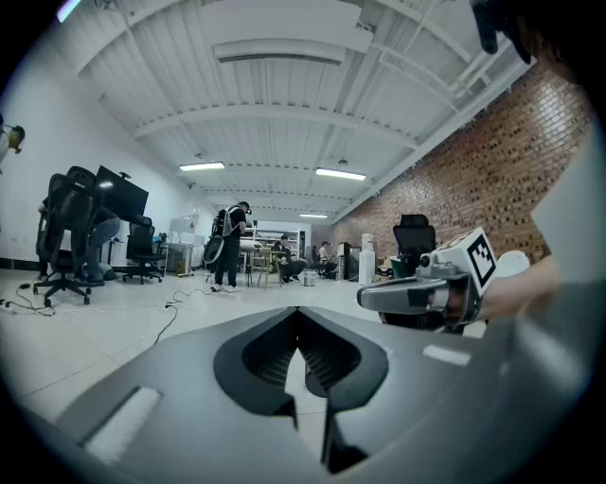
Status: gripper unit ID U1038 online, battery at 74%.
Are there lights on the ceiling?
Yes, there are.
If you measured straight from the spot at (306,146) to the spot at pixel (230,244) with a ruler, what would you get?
about 2.48 meters
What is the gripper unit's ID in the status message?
U1038
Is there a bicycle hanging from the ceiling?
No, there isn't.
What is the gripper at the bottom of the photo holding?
Nothing, it's empty.
